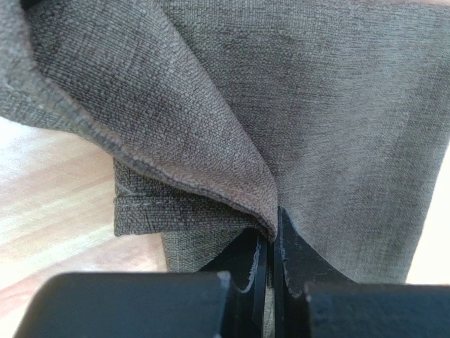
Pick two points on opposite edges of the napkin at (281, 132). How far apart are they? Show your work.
Physical size ≈ 20.6 cm
Edge pixels: (1, 116), (448, 143)
Apparent size = √((448 − 1)² + (143 − 116)²) = 448 px
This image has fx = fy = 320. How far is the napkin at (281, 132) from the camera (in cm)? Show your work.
Depth = focal length × physical size ÷ apparent size = 320 × 20.6 ÷ 448 = 14.7 cm
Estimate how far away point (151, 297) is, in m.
0.031
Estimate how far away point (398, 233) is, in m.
0.194
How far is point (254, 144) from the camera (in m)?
0.134
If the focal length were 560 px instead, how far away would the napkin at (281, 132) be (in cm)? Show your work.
Depth = focal length × physical size ÷ apparent size = 560 × 20.6 ÷ 448 = 25.8 cm
